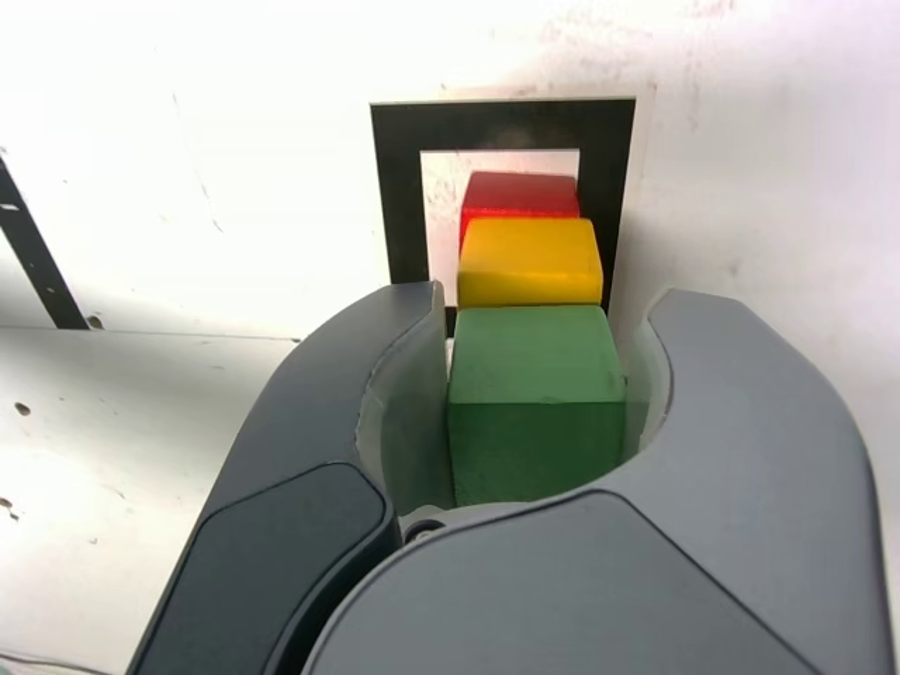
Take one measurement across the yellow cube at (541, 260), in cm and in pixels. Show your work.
True size ≈ 3.9 cm
Edge pixels: (460, 264), (598, 258)
Apparent size = sqrt((598 - 460)^2 + (264 - 258)^2) = 138 px
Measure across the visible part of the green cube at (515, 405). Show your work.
True size ≈ 3.8 cm
Edge pixels: (449, 407), (624, 403)
Apparent size = sqrt((624 - 449)^2 + (407 - 403)^2) = 175 px
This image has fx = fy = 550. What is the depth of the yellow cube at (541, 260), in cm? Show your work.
Depth = focal length * true size / apparent size = 550 * 3.9 / 138 = 15.5 cm
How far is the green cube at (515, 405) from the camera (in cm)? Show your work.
Depth = focal length * true size / apparent size = 550 * 3.8 / 175 = 11.9 cm
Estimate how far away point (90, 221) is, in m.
0.253
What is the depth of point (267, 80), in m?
0.207
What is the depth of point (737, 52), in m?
0.182
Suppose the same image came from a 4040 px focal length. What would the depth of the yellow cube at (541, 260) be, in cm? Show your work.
Depth = focal length * true size / apparent size = 4040 * 3.9 / 138 = 114.2 cm
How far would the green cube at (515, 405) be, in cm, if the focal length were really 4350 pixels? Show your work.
Depth = focal length * true size / apparent size = 4350 * 3.8 / 175 = 94.5 cm
